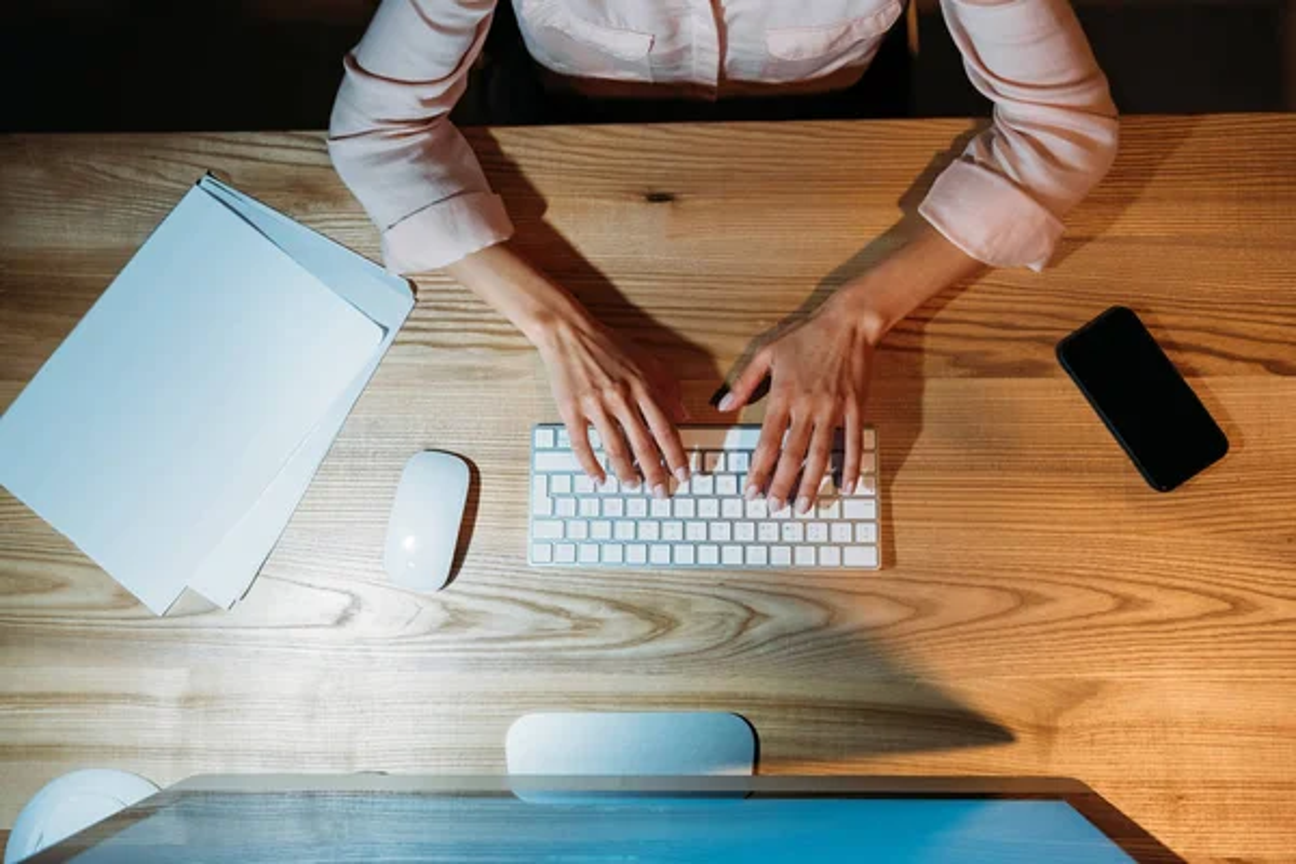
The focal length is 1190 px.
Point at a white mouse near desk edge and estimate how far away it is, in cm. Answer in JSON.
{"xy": [426, 521], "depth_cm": 94.8}
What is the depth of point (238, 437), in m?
0.977
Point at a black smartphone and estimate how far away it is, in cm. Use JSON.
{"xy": [1143, 398], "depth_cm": 95.2}
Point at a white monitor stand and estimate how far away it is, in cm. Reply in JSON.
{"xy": [631, 744], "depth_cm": 93.4}
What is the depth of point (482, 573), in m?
0.963
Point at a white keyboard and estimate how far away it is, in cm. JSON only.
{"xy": [696, 513], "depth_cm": 95.5}
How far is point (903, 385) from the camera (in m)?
0.974
